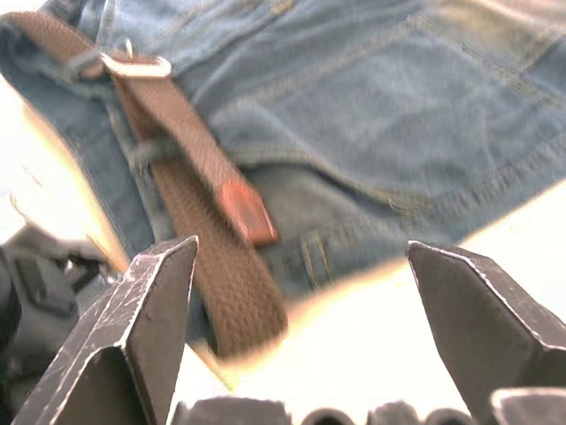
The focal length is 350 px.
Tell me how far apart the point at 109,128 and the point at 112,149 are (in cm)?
2.0

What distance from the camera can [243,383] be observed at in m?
0.169

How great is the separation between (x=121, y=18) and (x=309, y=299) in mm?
306

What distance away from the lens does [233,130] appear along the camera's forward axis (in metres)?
0.236

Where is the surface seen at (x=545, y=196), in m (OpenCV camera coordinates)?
(0.141, -0.008, 0.187)

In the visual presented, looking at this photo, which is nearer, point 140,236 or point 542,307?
point 542,307

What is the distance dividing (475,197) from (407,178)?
38mm

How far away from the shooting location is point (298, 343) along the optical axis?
0.173 m

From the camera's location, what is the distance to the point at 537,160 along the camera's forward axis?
0.194 meters

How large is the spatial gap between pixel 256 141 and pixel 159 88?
8.8 cm

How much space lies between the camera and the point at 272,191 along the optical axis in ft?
0.711

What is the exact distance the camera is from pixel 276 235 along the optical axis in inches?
7.95

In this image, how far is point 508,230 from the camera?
7.14 inches

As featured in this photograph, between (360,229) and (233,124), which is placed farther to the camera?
(233,124)

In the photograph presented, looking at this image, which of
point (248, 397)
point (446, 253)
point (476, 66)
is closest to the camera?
point (248, 397)

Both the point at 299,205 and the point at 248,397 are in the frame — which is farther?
the point at 299,205

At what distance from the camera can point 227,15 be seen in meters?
0.300

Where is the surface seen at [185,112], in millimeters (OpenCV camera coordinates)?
(-68, -69, 242)

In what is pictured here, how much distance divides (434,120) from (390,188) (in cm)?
5.4

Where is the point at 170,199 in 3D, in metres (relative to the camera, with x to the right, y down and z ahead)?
(-0.068, -0.007, 0.209)

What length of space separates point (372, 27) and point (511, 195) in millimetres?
165

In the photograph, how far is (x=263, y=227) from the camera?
198mm

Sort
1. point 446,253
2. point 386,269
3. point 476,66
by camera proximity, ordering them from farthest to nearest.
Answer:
1. point 476,66
2. point 386,269
3. point 446,253
